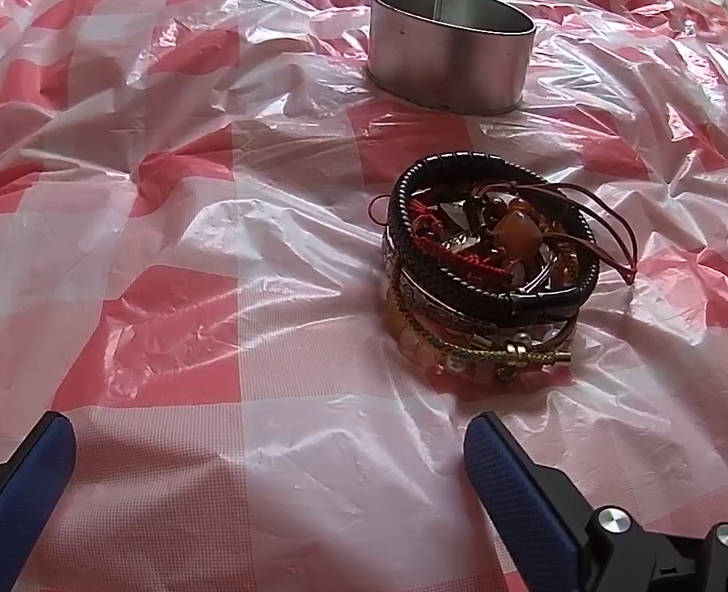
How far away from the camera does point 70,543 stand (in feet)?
0.297

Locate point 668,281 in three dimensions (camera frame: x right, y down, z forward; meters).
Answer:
(0.135, -0.005, 0.181)

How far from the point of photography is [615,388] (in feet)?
0.490

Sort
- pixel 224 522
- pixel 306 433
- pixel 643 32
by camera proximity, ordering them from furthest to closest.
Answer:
pixel 643 32 > pixel 306 433 > pixel 224 522

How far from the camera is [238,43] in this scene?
25.7cm

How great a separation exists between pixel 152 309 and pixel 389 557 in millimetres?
103

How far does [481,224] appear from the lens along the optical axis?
0.171 m

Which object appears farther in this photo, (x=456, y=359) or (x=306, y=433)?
(x=456, y=359)

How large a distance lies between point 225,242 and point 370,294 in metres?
0.056

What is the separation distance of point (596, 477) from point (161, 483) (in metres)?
0.121

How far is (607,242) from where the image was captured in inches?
7.90

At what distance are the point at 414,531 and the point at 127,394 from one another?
8.3 centimetres

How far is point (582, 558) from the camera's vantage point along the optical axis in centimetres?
6.8

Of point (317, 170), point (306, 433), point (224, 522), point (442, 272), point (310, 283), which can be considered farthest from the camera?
point (317, 170)

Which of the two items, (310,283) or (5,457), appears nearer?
(5,457)

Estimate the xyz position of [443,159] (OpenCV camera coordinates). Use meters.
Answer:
(0.031, -0.050, 0.174)

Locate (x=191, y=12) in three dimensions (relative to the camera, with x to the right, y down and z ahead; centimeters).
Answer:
(-11.0, -19.6, 27.5)

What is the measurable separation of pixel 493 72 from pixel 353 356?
0.178m

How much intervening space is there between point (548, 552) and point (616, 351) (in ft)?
0.356

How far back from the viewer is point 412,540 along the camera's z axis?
103 mm

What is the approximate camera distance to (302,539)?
0.098m

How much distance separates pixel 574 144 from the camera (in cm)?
23.0

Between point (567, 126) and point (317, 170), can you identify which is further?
point (567, 126)
